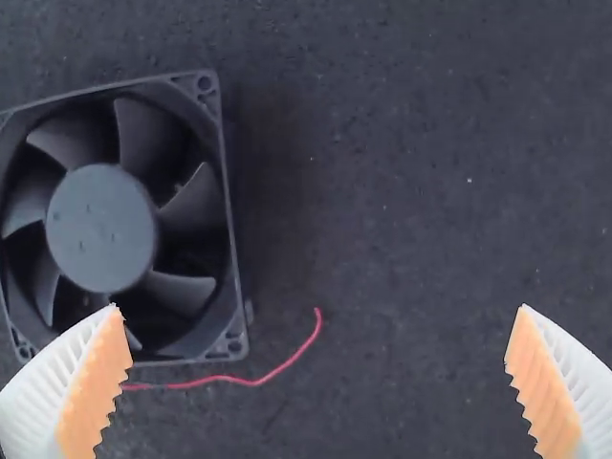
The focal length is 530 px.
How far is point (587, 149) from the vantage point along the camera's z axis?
0.195 metres

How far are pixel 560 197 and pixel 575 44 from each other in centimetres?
6.9

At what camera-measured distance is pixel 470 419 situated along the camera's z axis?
8.42 inches

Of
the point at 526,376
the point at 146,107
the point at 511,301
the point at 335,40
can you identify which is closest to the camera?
the point at 526,376

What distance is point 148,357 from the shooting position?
0.170 meters

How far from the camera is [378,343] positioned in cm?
20.4

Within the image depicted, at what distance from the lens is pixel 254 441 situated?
210 millimetres

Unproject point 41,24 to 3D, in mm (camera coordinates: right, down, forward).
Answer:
(-114, -91, 173)

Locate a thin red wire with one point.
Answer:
(255, 382)

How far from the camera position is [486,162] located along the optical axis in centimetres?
19.3

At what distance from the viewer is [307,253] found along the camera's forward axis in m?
0.196

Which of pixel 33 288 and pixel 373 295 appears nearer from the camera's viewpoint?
pixel 33 288

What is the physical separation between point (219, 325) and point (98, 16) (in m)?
0.129

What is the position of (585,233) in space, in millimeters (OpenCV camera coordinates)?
(119, -3, 201)

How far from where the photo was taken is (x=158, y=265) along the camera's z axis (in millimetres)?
167

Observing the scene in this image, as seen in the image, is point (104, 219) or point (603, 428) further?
point (104, 219)

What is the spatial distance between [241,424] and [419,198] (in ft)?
0.384

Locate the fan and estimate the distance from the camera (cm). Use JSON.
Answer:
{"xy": [106, 230], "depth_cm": 16.2}
